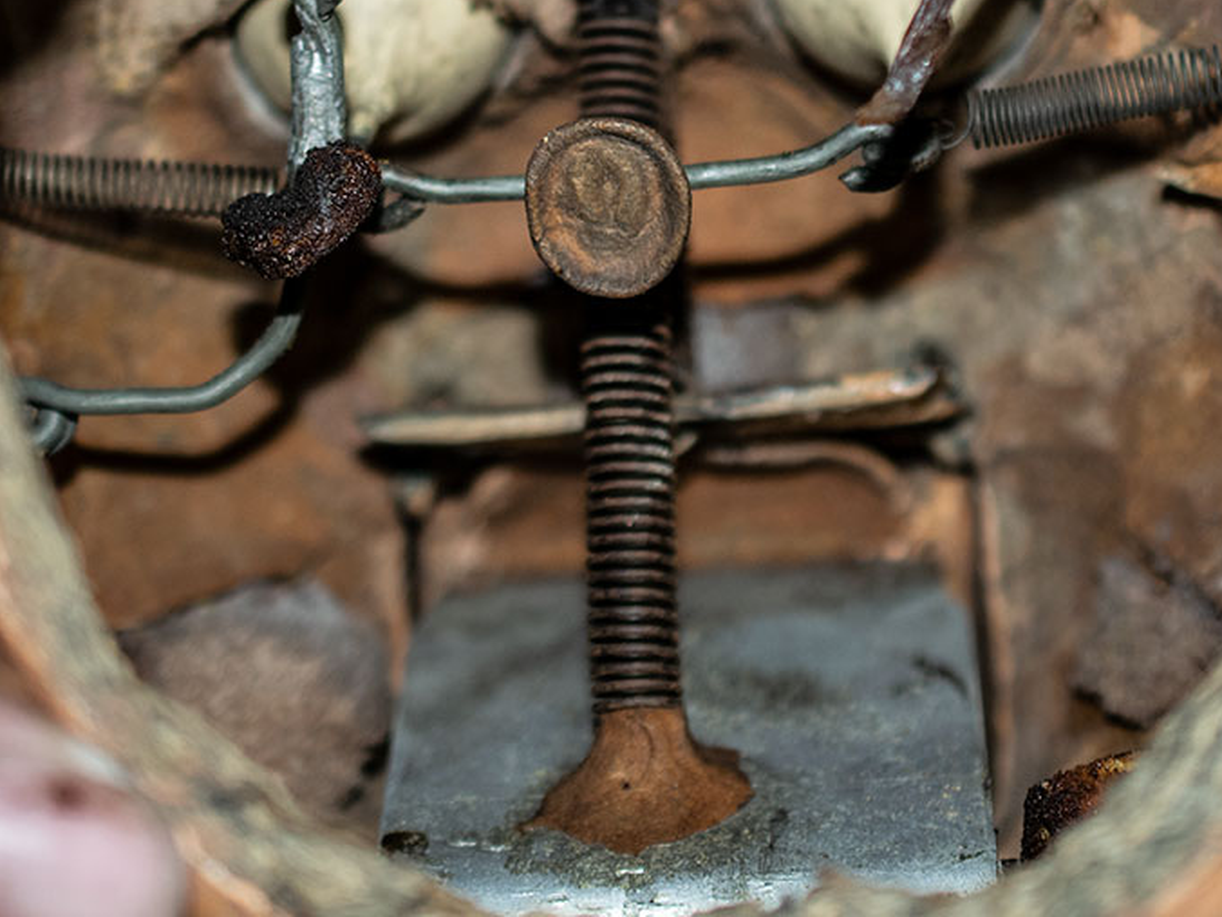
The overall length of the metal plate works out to 6.3 cm.
